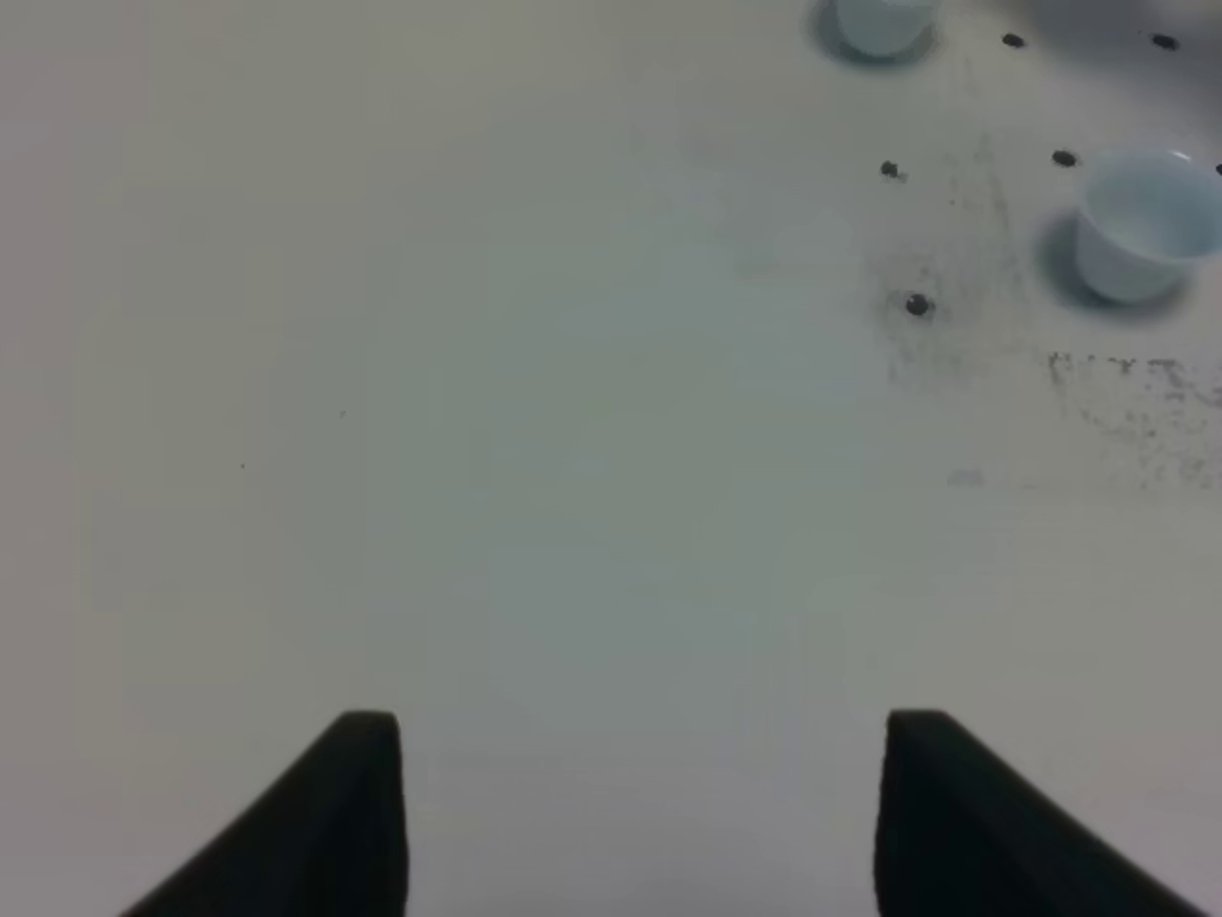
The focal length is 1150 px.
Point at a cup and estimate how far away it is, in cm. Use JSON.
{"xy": [1152, 205], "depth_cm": 44.7}
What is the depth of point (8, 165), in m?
0.475
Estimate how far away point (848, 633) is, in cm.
37.7
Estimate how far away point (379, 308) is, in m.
0.442
